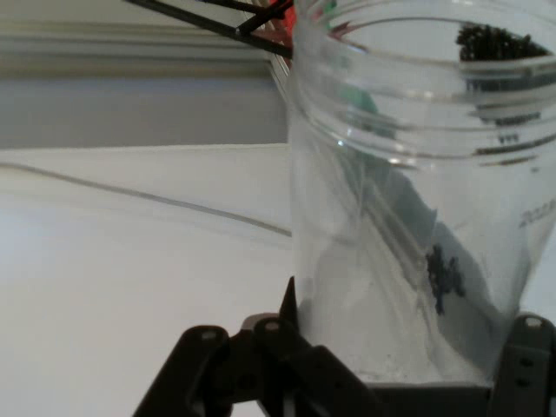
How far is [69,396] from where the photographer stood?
0.549 m

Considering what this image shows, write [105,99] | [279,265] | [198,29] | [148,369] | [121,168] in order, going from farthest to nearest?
1. [198,29]
2. [105,99]
3. [121,168]
4. [279,265]
5. [148,369]

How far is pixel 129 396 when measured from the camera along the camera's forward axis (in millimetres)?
558

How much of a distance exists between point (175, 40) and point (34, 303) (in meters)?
0.634

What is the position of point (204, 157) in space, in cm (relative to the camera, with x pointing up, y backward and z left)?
(8.4, -86.6, 12.1)

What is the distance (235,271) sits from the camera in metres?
0.699

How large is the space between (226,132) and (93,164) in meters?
0.233

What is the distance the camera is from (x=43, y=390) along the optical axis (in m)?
0.549

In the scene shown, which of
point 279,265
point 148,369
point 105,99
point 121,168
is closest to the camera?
point 148,369

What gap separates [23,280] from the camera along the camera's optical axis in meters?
0.641

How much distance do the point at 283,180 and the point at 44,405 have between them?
1.527 ft

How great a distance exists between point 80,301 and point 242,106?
1.669 ft

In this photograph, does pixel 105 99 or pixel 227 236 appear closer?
pixel 227 236

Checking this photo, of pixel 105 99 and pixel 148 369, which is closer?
pixel 148 369

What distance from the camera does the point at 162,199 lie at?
777mm

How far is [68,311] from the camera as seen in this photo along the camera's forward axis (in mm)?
621

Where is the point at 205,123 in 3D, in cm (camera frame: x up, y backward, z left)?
(15.2, -94.1, 13.0)

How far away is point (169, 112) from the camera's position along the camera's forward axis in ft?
3.131

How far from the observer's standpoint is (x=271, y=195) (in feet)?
2.685

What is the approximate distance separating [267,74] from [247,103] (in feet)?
0.434

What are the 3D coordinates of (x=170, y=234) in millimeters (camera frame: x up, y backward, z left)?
(-37, -731, 149)

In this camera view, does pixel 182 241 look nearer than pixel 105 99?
Yes

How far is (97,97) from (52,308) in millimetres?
476
